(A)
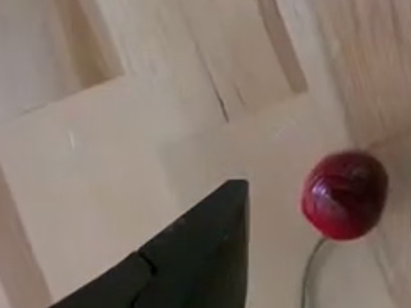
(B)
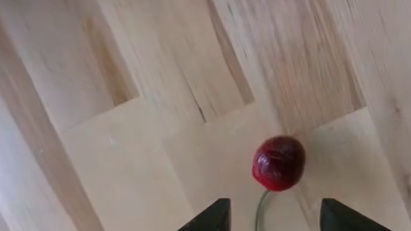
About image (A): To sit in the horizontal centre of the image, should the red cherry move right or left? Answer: left
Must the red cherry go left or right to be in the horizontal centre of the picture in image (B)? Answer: left
